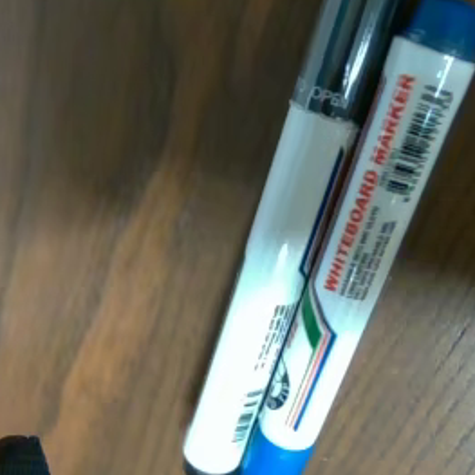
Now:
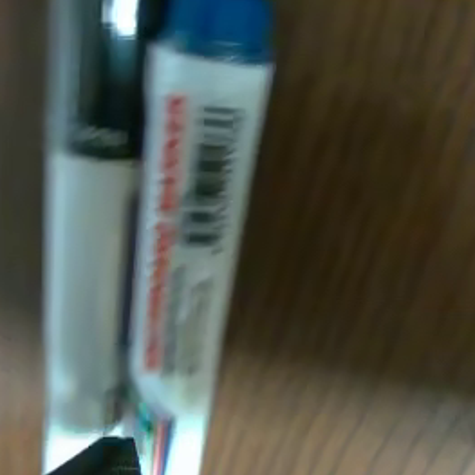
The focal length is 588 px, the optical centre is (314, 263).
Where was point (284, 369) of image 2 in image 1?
[428, 314]
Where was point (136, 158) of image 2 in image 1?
[359, 118]
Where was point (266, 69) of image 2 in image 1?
[473, 67]
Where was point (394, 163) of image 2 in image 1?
out of view
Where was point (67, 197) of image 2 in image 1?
[303, 147]
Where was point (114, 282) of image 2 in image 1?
[320, 219]
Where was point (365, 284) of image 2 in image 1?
out of view
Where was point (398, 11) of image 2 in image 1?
out of view
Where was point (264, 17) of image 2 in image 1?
out of view
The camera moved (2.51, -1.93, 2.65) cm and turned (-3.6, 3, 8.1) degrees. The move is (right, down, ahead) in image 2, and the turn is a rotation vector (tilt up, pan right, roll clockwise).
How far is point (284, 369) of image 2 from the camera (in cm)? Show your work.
Same point in image 1: (428, 314)
Lens distortion: small
Corrected for the turn = (428, 314) rotated by (3.6, -3, -8.1) degrees = (400, 263)
Parallax in x = 400 − 284 = 116 px
Pixels from centre = 400 − 314 = 86 px
Depth = (focal length × move right − pixels from centre × move ahead) / parallax = (588 × 2.51 − 86 × 2.65) / 116 = (1475.88 − 227.9) / 116 = 1247.98 / 116 = 10.8 cm
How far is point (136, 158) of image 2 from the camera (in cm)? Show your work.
Same point in image 1: (359, 118)
Lens distortion: small
Corrected for the turn = (359, 118) rotated by (3.6, -3, -8.1) degrees = (305, 76)
Parallax in x = 305 − 136 = 169 px
Pixels from centre = 305 − 314 = -9 px
Depth = (focal length × move right − pixels from centre × move ahead) / parallax = (588 × 2.51 − (-9) × 2.65) / 169 = (1475.88 − (-23.85)) / 169 = 1499.73 / 169 = 8.9 cm
